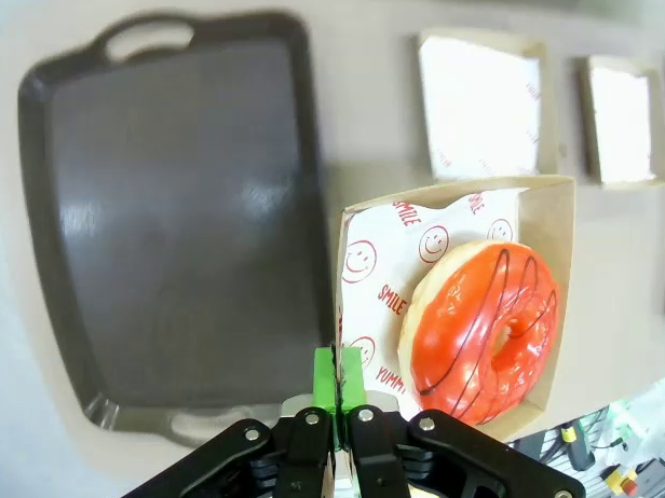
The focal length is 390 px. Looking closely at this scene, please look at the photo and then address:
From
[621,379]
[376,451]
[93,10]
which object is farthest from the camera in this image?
[621,379]

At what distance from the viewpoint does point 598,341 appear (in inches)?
15.88

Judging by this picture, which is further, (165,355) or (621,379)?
(621,379)

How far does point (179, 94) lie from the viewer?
0.31m

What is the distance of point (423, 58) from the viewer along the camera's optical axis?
0.32 meters

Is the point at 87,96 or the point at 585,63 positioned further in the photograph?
the point at 585,63

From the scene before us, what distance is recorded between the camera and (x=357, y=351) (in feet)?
0.42

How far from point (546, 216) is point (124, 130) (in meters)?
0.33

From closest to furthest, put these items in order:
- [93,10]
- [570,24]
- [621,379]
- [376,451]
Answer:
1. [376,451]
2. [93,10]
3. [570,24]
4. [621,379]

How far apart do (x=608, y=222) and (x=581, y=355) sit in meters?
0.17

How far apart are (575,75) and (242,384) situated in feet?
1.56

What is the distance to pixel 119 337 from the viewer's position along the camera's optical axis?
1.132 ft

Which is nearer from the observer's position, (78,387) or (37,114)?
(37,114)

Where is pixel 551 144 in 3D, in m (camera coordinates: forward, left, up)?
(0.336, -0.216, 0.104)

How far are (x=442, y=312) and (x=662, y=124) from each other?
47.6 centimetres

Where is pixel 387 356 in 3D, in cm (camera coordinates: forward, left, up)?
(15.3, -2.2, -4.4)

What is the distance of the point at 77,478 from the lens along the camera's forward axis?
15.08 inches

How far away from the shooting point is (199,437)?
0.36 m

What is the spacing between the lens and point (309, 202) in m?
0.33

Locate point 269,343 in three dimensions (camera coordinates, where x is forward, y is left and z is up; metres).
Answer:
(0.358, 0.060, -0.089)

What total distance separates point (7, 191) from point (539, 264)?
0.46m

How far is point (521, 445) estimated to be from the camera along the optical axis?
0.60m

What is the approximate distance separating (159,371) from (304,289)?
6.85 inches
